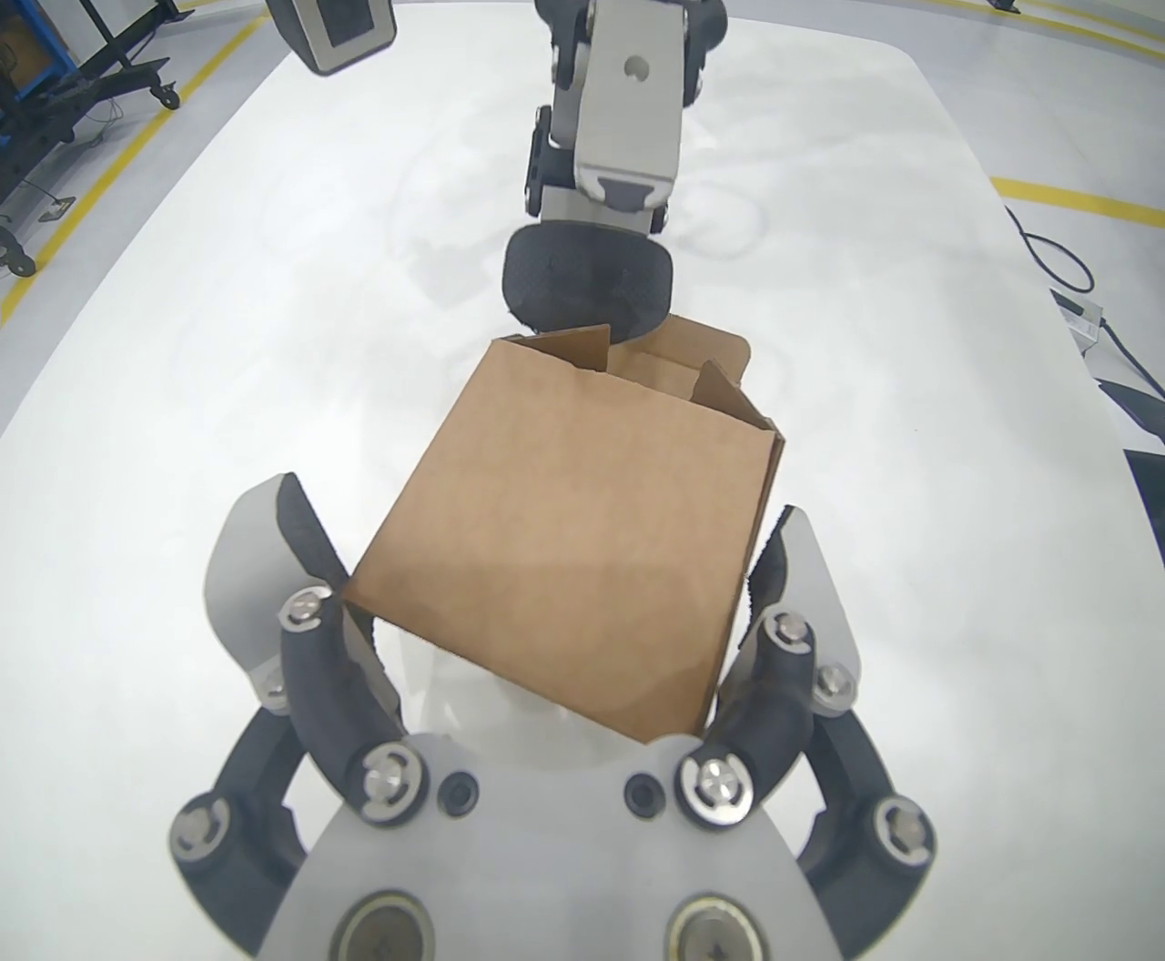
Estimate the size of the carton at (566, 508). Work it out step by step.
Physical size ≈ 8.0 cm
Opposite edges: (430, 443), (739, 591)
Size in pixels = √((739 - 430)² + (591 - 443)²) = 343 px
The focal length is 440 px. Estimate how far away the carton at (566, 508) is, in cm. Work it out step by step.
Depth = focal length × physical size / size in pixels = 440 × 8.0 / 343 = 10.3 cm
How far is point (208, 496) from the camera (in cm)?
19.3
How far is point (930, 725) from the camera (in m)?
0.151
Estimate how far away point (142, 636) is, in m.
0.168
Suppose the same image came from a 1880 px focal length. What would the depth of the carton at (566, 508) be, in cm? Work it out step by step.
Depth = focal length × physical size / size in pixels = 1880 × 8.0 / 343 = 43.8 cm
